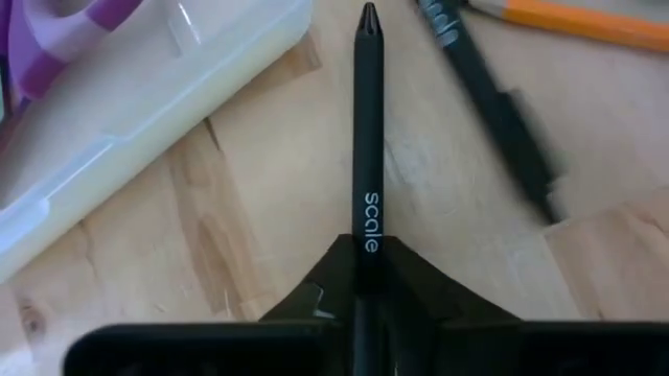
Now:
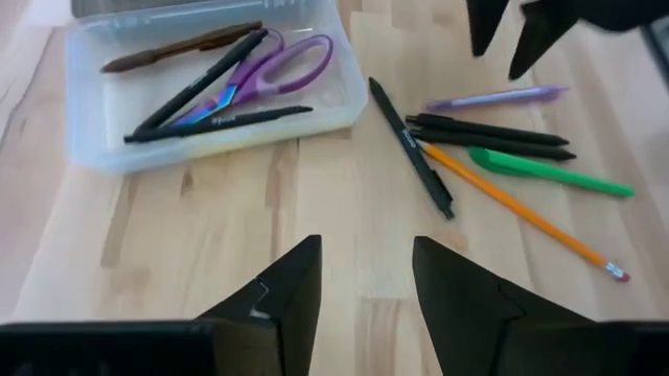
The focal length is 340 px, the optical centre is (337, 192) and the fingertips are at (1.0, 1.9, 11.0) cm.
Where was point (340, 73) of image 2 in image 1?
out of view
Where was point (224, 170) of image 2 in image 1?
[89, 260]
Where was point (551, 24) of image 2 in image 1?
out of view
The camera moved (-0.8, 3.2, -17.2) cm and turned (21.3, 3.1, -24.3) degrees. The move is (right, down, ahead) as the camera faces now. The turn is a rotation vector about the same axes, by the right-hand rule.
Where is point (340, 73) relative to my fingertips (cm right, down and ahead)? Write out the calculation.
Same point in image 1: out of view, so can't triangulate
Depth by eye ≈ 28.6 cm
Right of the camera = (x - centre x) * depth / focal length = (340 - 337) * 28.6 / 340 = 0.3 cm
Down from the camera = (y - centre y) * depth / focal length = (73 - 192) * 28.6 / 340 = -10.0 cm
Offset = (right, down, depth) - fingertips = (0.3, -10.0, 28.6) - (1.0, 1.9, 11.0) = (-0.7, -11.9, 17.6) cm
Between the fingers? no
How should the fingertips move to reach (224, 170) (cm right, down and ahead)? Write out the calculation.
Same point in image 1: (89, 260)
Lens distortion: small
With the camera's turn undone = (89, 260) rotated by (-21.3, -3.1, 24.3) degrees = (-1, 273)
Parallax in x = -1 - 224 = -225 px
Pixels from centre = -1 - 337 = -338 px
Depth = (focal length * move right - pixels from centre * move ahead) / parallax = (340 * (-0.8) - (-338) * (-17.2)) / (-225) = (-272 - 5813.6) / (-225) = -6085.6 / (-225) = 27.0 cm
Right of the camera = (x - centre x) * depth / focal length = (224 - 337) * 27.0 / 340 = -9.0 cm
Down from the camera = (y - centre y) * depth / focal length = (170 - 192) * 27.0 / 340 = -1.7 cm
Offset = (right, down, depth) - fingertips = (-9.0, -1.7, 27.0) - (1.0, 1.9, 11.0) = (-10.0, -3.6, 16.0) cm
Between the fingers? no
